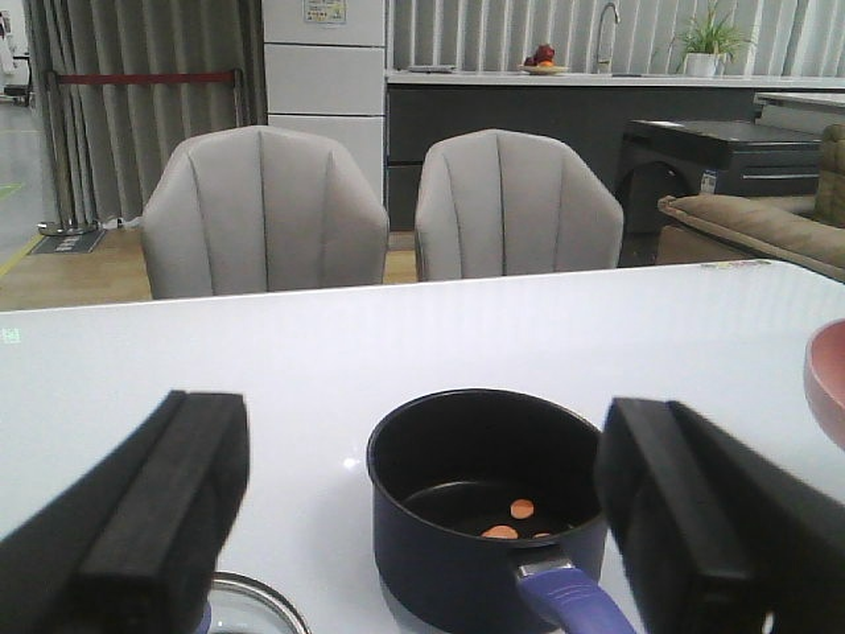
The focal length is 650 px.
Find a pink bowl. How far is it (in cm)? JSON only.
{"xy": [825, 349], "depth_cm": 46.8}
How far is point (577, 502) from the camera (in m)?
0.48
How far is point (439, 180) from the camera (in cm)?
137.6
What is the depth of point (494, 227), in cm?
146.0
